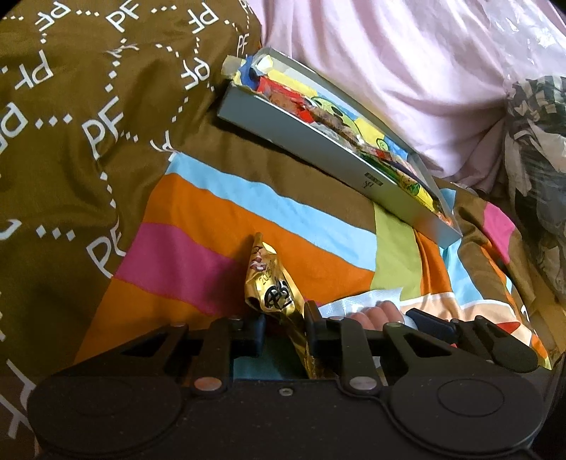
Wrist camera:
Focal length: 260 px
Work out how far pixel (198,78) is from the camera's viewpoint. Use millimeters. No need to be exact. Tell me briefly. Looking through the camera, pixel (198,78) is about 173 mm away.
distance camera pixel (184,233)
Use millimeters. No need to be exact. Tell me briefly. Looking through the camera, pixel (184,233) is about 151 mm away.
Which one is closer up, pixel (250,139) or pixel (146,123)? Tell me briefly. Between pixel (250,139) and pixel (146,123), the lens is nearest to pixel (146,123).
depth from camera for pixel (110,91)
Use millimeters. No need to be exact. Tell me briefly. Pixel (110,91) sits 112 mm from the camera.
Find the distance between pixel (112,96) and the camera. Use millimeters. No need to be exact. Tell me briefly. The estimated depth of pixel (112,96) from the camera is 114 mm.
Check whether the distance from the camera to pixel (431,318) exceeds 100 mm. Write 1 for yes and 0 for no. 1
